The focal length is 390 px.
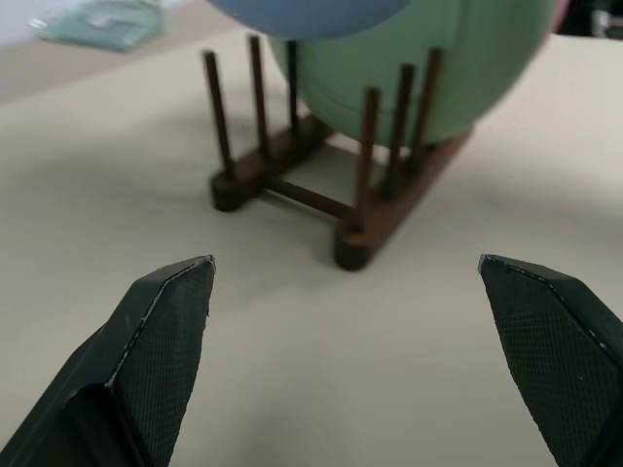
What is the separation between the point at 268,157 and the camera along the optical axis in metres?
0.28

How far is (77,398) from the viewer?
5.4 centimetres

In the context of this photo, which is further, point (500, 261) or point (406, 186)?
point (406, 186)

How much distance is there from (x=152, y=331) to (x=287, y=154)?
237 millimetres

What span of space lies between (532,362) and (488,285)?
0.03m

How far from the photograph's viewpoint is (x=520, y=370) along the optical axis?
8.5 centimetres

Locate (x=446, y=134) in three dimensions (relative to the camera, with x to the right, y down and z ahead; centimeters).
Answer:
(8.9, -6.7, 25.5)

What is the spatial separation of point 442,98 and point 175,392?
0.22 m

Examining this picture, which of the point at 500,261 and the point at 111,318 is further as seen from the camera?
the point at 500,261

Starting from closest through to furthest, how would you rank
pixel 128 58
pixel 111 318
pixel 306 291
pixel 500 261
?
pixel 111 318 < pixel 500 261 < pixel 306 291 < pixel 128 58

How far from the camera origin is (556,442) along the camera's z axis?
7.2 cm

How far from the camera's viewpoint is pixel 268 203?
0.27m

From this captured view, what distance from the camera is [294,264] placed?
0.22 m

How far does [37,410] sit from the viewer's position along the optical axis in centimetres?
5.4

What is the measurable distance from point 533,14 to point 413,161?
100mm

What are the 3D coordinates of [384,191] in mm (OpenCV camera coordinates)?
(46, -28, 242)

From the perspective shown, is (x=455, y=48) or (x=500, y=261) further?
(x=455, y=48)

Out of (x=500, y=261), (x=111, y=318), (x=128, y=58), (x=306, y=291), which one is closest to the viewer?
(x=111, y=318)

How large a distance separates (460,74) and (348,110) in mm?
75

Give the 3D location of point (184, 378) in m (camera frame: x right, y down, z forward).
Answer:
(-0.027, 0.030, 0.080)

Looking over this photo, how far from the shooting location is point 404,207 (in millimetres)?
247

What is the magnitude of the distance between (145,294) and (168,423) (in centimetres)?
2.5

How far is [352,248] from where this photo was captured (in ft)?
0.69
